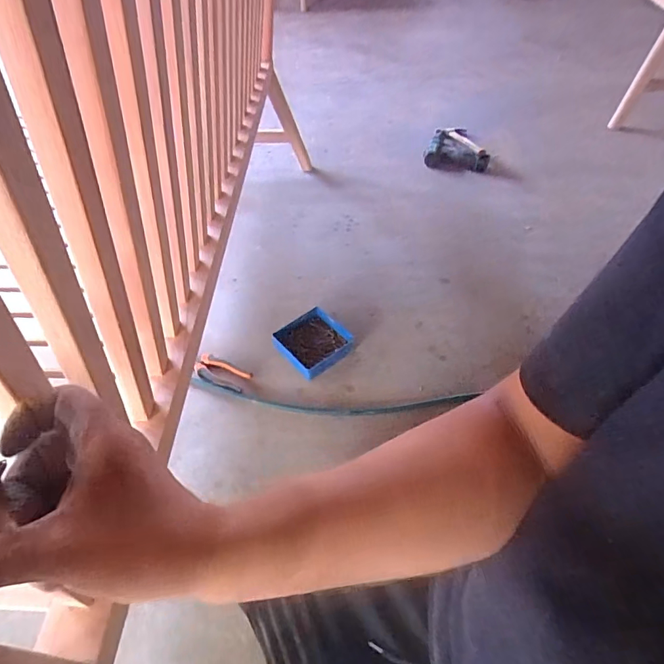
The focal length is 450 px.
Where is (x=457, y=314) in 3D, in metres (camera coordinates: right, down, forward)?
(0.301, -0.042, 1.093)

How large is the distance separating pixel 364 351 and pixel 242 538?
792 millimetres

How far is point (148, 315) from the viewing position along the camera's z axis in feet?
1.655

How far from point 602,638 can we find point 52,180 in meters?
0.427

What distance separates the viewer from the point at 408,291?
1.157 meters

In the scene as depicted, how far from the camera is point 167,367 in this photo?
0.573m

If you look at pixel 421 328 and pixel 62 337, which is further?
pixel 421 328

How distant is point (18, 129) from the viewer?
222mm

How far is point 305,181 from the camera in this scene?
5.047 ft

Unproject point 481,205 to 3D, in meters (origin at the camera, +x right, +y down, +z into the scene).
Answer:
(0.446, -0.378, 1.369)

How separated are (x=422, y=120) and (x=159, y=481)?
5.815 feet

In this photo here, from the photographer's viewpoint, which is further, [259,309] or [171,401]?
[259,309]

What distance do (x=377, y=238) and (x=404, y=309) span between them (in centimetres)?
30.8

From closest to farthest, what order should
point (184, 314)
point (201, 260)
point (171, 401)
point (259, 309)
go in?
1. point (171, 401)
2. point (184, 314)
3. point (201, 260)
4. point (259, 309)

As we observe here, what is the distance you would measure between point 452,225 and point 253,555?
1241 millimetres

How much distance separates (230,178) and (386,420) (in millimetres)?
572

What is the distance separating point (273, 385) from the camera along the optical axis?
96.7 centimetres

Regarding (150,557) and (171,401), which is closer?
(150,557)

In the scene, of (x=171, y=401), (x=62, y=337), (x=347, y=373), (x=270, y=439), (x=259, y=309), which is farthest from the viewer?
(x=259, y=309)

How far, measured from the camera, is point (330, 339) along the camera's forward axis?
1.039m

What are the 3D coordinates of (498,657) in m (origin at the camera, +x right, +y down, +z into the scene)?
(0.113, 0.221, 0.305)

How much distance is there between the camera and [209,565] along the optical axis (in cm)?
22.8

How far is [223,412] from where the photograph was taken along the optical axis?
0.929 metres
